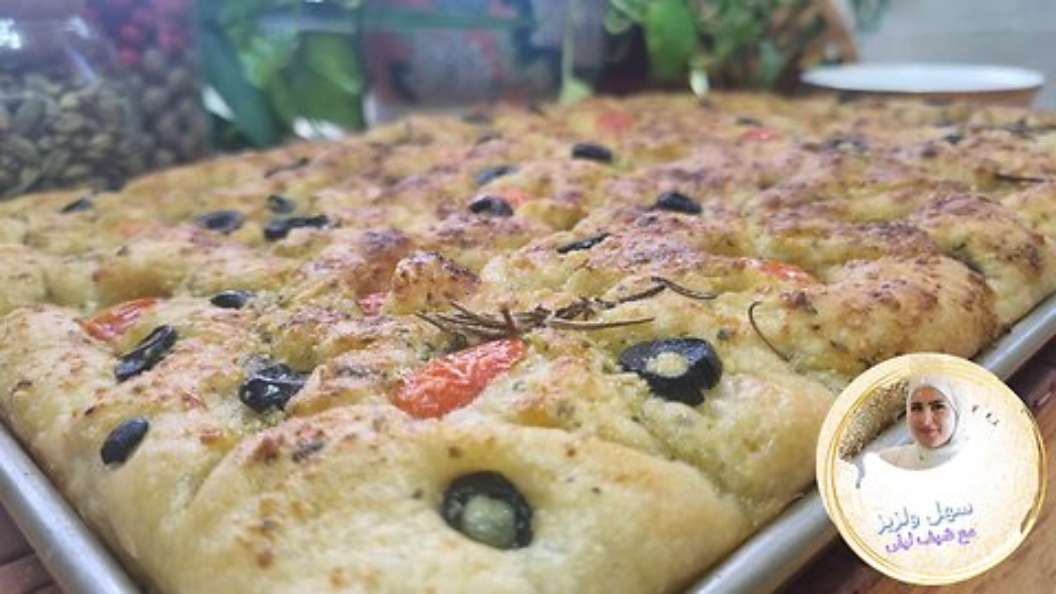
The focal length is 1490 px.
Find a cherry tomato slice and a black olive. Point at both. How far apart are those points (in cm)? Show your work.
Cherry tomato slice: at (456, 377), depth ≈ 25.2 cm
Black olive: at (674, 368), depth ≈ 25.5 cm
Difference in the image plane ≈ 3.7 cm
Depth difference = 25.5 − 25.2 = 0.3 cm
Straight-line distance = √(difference in the image plane² + depth difference²) = √(3.7² + 0.3²) = 3.7 cm
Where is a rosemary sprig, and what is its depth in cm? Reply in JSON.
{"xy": [548, 317], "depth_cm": 27.0}
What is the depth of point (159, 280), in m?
0.321
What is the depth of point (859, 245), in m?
0.310
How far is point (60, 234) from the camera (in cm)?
35.3
